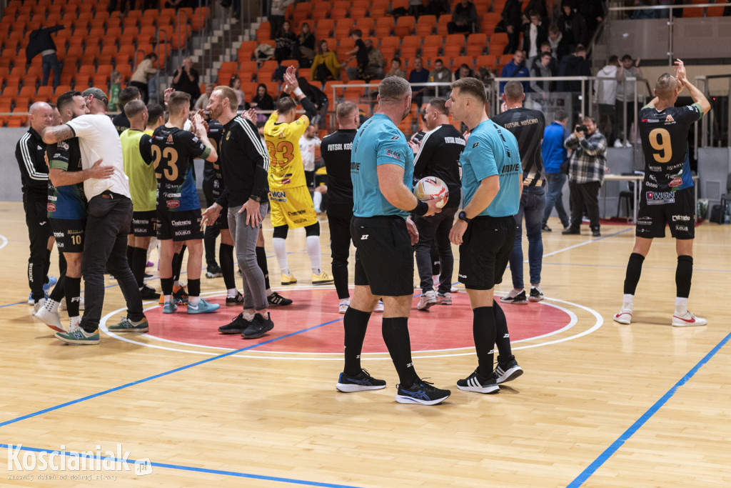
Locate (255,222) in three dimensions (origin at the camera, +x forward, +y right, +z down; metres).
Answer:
(6.79, -0.89, -0.17)

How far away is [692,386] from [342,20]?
17473 millimetres

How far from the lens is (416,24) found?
2048cm

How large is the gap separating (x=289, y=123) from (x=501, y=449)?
17.0ft

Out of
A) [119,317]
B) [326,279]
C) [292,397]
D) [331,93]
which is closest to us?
[292,397]

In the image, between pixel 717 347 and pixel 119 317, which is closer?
pixel 717 347

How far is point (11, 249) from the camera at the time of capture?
13172mm

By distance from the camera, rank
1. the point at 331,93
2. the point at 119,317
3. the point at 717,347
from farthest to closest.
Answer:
the point at 331,93, the point at 119,317, the point at 717,347

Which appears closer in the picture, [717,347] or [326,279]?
[717,347]

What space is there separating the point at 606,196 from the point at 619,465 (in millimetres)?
13559

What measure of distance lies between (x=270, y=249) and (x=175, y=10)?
1328cm

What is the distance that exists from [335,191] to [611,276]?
4.14m

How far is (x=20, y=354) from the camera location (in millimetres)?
6527

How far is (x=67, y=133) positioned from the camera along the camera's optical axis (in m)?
6.28

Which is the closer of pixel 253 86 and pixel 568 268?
pixel 568 268

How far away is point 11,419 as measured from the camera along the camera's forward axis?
15.9 ft

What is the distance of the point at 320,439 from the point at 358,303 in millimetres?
1069

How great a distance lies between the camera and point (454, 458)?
13.7ft

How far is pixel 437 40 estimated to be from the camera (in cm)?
1961

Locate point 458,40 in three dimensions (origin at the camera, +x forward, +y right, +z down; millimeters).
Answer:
(19375, 2153, -4701)

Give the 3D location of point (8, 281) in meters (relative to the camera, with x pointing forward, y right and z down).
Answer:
(10.12, -4.31, 0.46)

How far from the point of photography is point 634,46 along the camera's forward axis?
18.3m

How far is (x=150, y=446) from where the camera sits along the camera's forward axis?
4398mm
